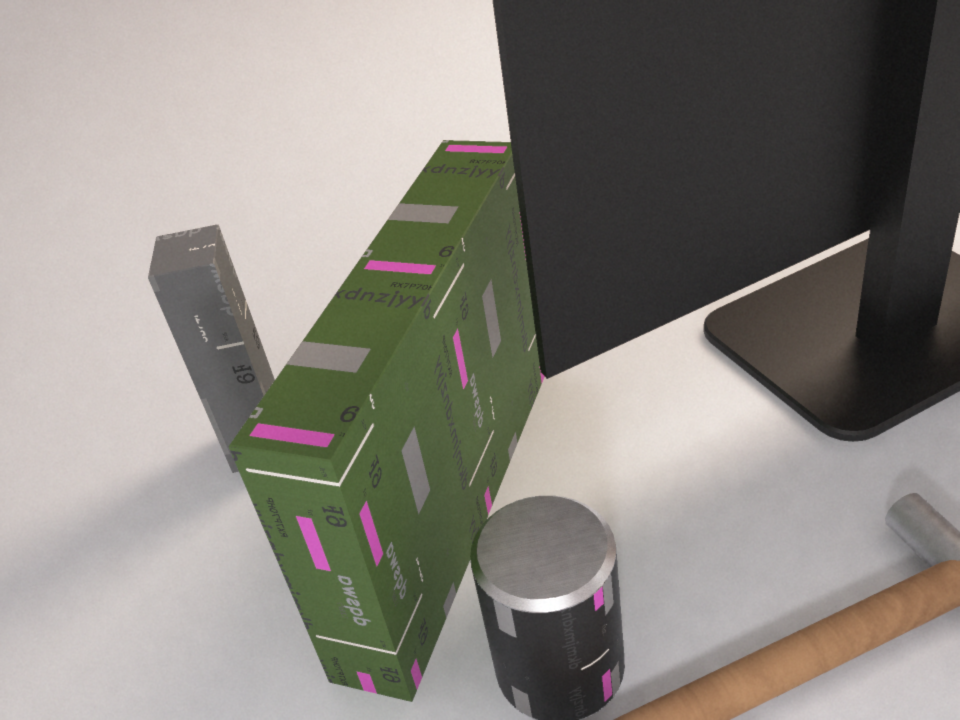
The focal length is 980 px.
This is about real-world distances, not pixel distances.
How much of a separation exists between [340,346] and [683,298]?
0.238m

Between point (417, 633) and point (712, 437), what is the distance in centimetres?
25.8

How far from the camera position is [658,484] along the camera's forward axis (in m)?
0.657

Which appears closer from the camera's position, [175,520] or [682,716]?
[682,716]

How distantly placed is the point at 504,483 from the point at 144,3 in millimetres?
1277

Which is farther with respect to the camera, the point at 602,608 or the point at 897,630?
the point at 897,630

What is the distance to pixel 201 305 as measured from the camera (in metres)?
0.627

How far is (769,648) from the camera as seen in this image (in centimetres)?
52.6

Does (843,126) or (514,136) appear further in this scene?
(843,126)

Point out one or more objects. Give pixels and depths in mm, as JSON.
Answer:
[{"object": "box", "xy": [211, 327], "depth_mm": 639}]

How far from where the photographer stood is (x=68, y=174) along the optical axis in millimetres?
1149

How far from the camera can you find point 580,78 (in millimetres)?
494

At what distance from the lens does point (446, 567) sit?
58.8 cm

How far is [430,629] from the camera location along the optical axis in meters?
0.573

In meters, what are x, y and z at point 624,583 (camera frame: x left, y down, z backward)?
(-0.089, 0.137, -0.600)

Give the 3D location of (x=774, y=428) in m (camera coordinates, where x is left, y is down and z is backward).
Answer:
(-0.206, 0.048, -0.682)

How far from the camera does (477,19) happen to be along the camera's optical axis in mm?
1346

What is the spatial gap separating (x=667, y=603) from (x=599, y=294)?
189 millimetres
